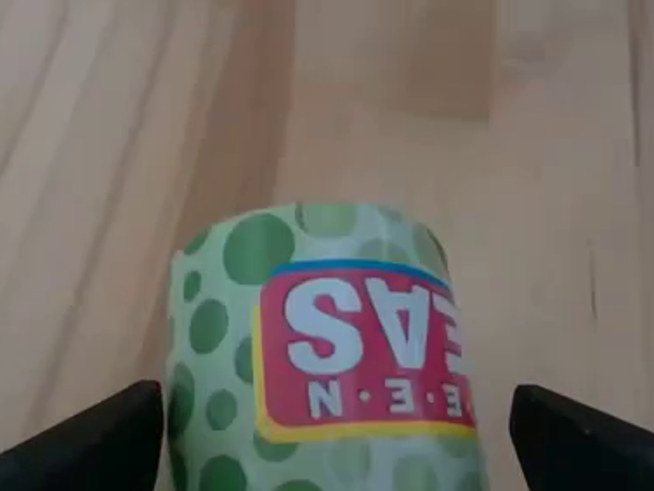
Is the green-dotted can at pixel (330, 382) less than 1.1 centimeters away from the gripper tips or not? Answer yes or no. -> no
